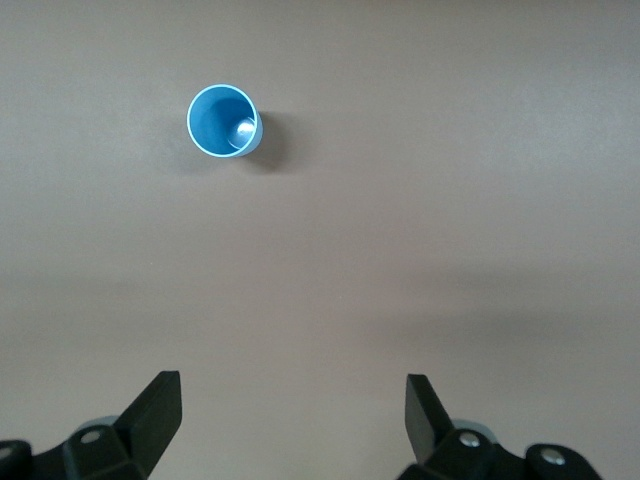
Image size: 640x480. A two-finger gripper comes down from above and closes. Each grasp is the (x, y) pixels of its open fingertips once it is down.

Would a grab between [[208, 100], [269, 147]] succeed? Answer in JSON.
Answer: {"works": false, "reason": "finger_hits_object"}

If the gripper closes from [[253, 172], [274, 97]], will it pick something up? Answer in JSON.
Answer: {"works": false, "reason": "slips"}

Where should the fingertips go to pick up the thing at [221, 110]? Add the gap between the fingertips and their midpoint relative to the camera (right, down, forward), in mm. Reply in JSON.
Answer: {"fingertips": [[210, 158], [243, 88]], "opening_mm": 90, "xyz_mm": [-112, -138, 453]}

